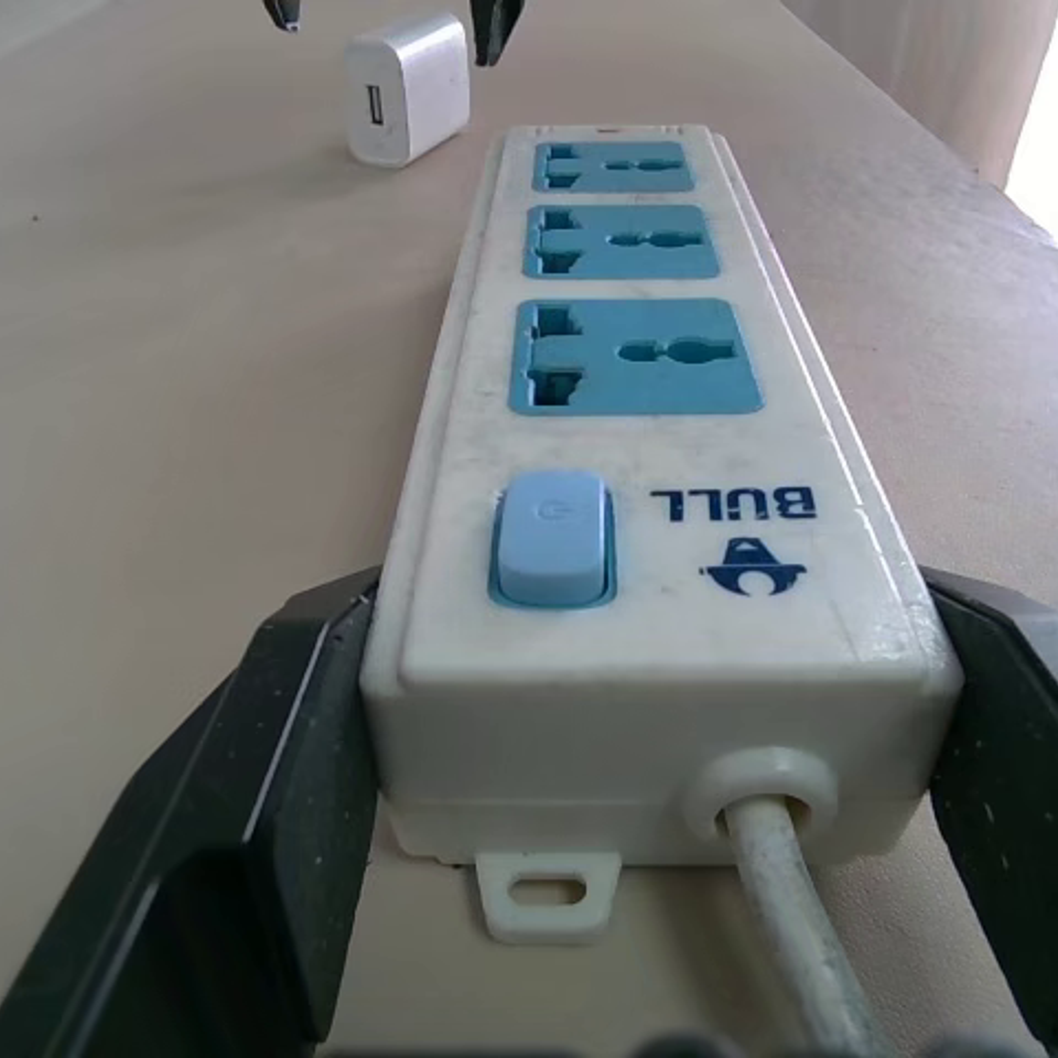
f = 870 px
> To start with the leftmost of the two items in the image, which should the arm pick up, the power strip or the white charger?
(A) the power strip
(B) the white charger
B
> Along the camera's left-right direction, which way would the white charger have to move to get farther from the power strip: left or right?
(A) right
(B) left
B
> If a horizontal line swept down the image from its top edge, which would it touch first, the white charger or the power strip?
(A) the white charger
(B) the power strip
A
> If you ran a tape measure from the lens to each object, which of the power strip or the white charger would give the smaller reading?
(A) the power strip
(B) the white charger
A
